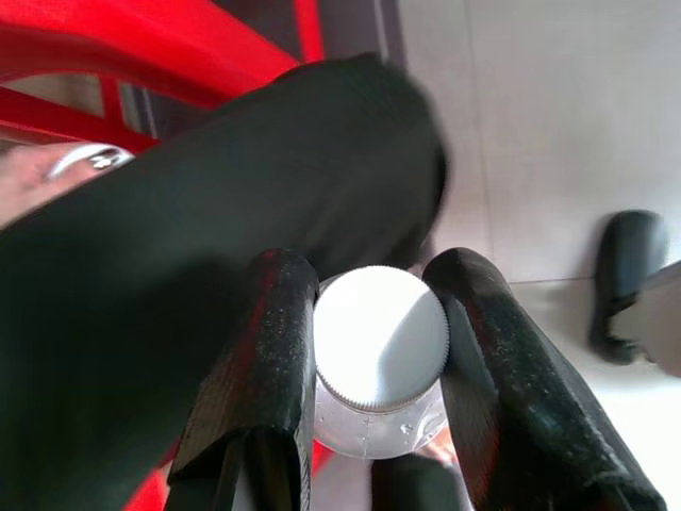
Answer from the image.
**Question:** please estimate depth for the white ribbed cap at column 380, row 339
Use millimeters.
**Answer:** 82 mm.

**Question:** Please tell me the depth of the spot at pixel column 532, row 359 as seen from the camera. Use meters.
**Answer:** Looks like 0.062 m.

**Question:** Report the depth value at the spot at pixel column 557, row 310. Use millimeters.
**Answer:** 599 mm, roughly.

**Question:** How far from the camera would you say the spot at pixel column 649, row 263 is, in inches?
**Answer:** It's about 21.7 in away.

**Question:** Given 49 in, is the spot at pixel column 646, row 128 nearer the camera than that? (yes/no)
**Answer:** Yes.

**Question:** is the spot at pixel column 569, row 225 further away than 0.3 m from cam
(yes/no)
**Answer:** Yes.

